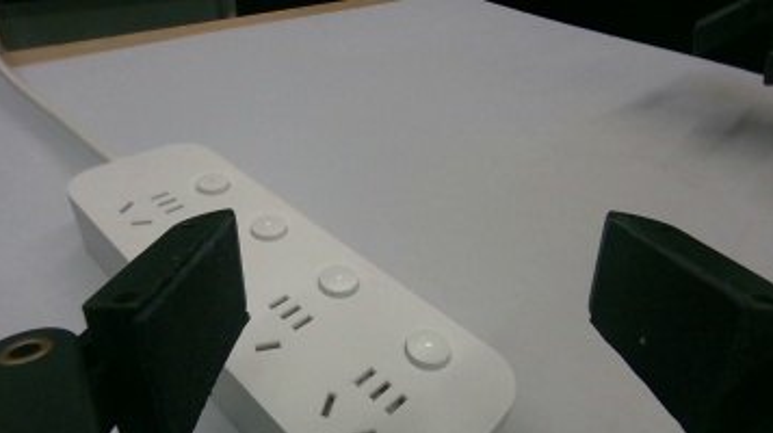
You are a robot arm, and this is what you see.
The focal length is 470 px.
Looking at the picture, what's the actual width of the small round button near column 427, row 351 in centimetres? Just the number. Answer: 1.4
dist the small round button near column 427, row 351 to the power strip near column 364, row 392 in centimetres? Just the number. Answer: 2.5
